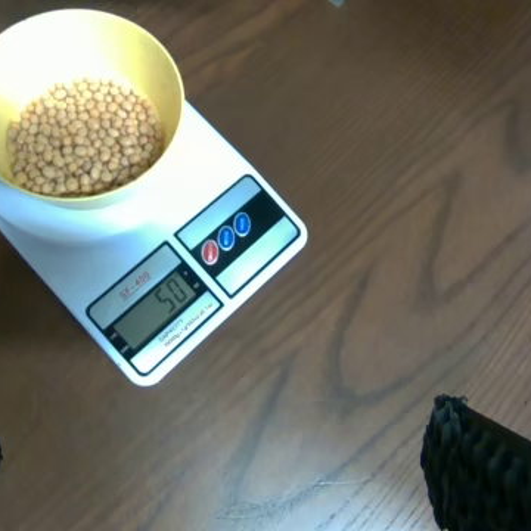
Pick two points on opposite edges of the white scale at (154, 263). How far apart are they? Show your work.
True size ~ 15.1 cm
Edge pixels: (43, 280), (211, 129)
Size in pixels = sqrt((211 - 43)**2 + (280 - 129)**2) = 226 px
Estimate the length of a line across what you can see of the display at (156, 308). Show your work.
True size ~ 5.2 cm
Edge pixels: (122, 338), (186, 283)
Size in pixels = sqrt((186 - 122)**2 + (338 - 283)**2) = 84 px
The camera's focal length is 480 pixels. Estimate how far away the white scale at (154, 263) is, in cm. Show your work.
Depth = focal length * true size / size in pixels = 480 * 15.1 / 226 = 32.1 cm
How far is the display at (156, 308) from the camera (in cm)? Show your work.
Depth = focal length * true size / size in pixels = 480 * 5.2 / 84 = 29.7 cm
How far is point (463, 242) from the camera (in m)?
0.350
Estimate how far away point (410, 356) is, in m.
0.322
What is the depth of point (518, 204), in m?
0.362
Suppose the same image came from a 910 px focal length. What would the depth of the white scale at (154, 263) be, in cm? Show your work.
Depth = focal length * true size / size in pixels = 910 * 15.1 / 226 = 60.8 cm
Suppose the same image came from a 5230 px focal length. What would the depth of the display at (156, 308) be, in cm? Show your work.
Depth = focal length * true size / size in pixels = 5230 * 5.2 / 84 = 323.8 cm
